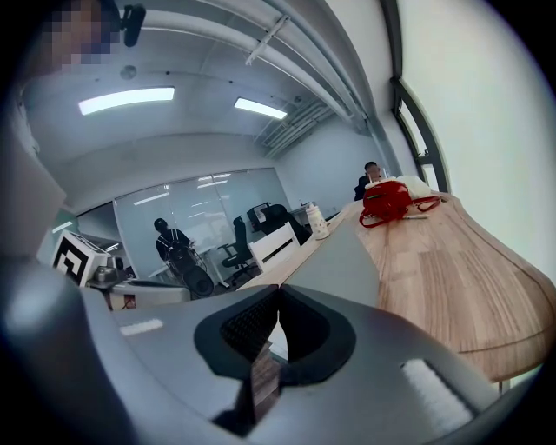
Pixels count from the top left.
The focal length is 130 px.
Tell which is farther away: pixel (327, 150) or pixel (292, 205).
(a) pixel (327, 150)
(b) pixel (292, 205)
Answer: b
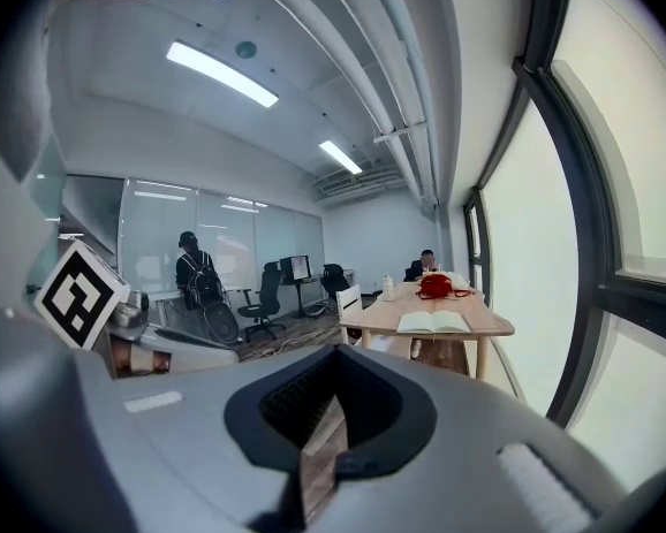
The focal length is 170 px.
Tell which is farther away: pixel (199, 161) or the notebook at (433, 322).
(a) the notebook at (433, 322)
(b) pixel (199, 161)
Answer: b
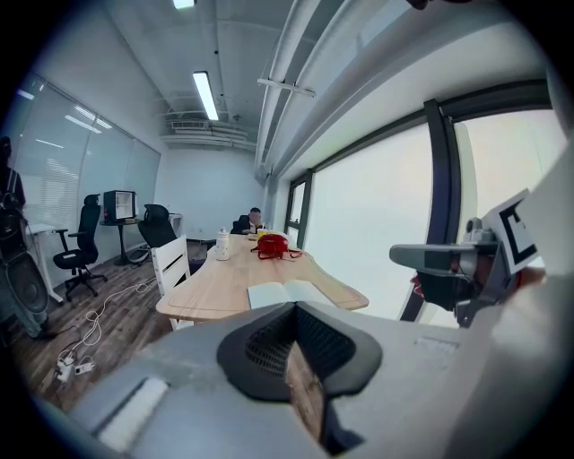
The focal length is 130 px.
Tell which is farther away: the notebook at (289, 293) or pixel (315, 279).
(a) pixel (315, 279)
(b) the notebook at (289, 293)
Answer: a
